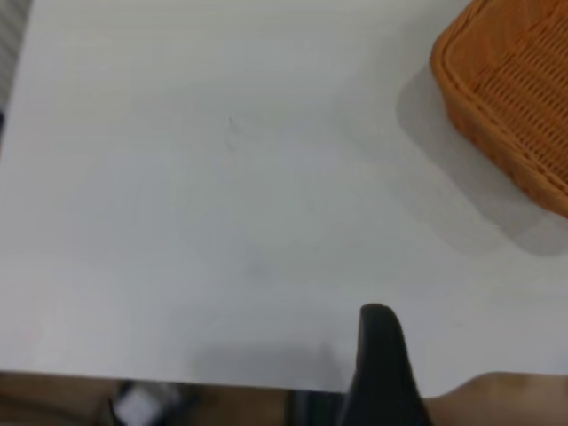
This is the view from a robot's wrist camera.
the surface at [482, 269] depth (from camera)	468 mm
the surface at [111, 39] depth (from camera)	531 mm
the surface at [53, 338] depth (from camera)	466 mm
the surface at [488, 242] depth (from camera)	473 mm
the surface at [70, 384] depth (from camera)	1241 mm
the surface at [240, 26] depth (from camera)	530 mm
